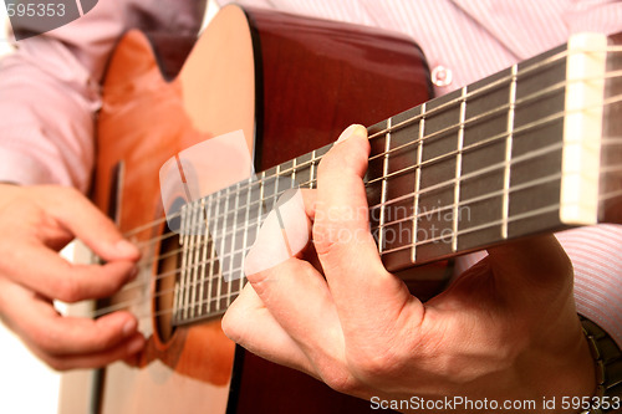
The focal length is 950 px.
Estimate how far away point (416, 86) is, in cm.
64.3
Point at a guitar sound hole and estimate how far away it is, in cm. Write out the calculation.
Position in the image: (166, 286)
Endpoints: (162, 342), (171, 236)
Apparent size = √((171 − 162)² + (342 − 236)²) = 106 px
True size ≈ 8.3 cm
Depth = focal length × true size / apparent size = 950 × 8.3 / 106 = 74.4 cm
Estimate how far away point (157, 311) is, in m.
0.747
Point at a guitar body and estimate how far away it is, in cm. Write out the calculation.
Position in the image: (276, 126)
Endpoints: (157, 409), (280, 14)
Apparent size = √((280 − 157)² + (409 − 14)²) = 414 px
True size ≈ 28.9 cm
Depth = focal length × true size / apparent size = 950 × 28.9 / 414 = 66.3 cm
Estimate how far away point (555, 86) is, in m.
0.406
